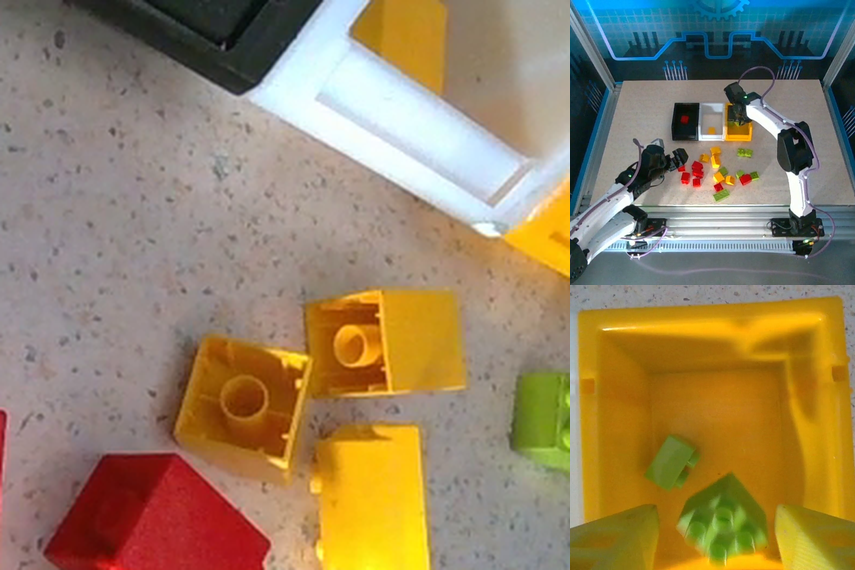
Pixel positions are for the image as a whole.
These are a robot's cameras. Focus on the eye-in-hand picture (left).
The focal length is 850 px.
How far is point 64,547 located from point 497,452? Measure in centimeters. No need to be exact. 20 centimeters
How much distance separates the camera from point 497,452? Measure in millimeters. 348 millimeters
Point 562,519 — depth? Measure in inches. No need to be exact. 15 inches
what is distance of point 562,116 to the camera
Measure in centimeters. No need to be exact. 31 centimeters
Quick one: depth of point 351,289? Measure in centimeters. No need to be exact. 30 centimeters
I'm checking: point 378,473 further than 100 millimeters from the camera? yes
